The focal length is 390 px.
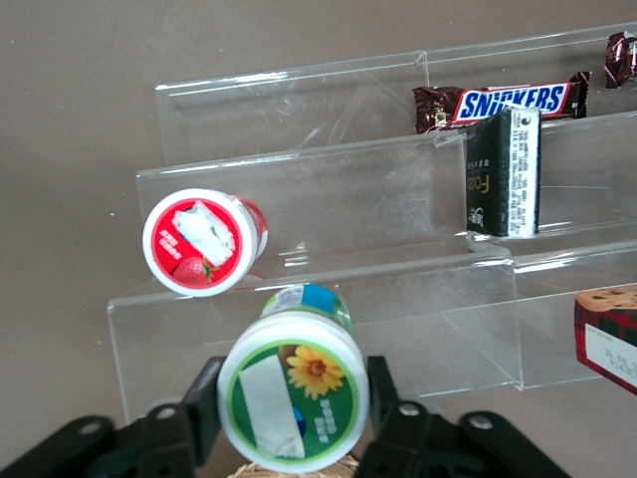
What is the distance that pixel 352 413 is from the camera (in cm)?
12.9

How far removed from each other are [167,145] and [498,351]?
0.32 meters

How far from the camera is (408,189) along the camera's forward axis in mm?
284

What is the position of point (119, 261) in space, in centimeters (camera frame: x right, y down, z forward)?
(-19.2, 2.1, 36.0)

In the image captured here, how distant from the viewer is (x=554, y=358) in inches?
8.84

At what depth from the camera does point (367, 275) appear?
220 mm

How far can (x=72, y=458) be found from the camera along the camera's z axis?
0.09 m

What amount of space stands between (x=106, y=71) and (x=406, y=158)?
285 millimetres

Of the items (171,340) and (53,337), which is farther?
(53,337)

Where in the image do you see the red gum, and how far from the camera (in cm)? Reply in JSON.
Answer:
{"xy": [205, 242], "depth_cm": 19.0}

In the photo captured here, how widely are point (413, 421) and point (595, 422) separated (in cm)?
40.1

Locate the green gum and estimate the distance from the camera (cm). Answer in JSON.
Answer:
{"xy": [295, 399], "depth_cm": 12.9}

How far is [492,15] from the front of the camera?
350 mm

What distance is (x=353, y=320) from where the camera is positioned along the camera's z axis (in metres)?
0.22

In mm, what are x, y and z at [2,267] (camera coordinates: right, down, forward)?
(-303, 26, 358)

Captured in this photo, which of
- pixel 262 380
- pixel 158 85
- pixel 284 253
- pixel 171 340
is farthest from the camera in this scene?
pixel 158 85

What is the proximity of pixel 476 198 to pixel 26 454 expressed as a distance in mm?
244

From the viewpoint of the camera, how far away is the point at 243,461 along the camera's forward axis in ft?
1.23

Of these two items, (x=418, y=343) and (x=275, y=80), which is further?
(x=275, y=80)
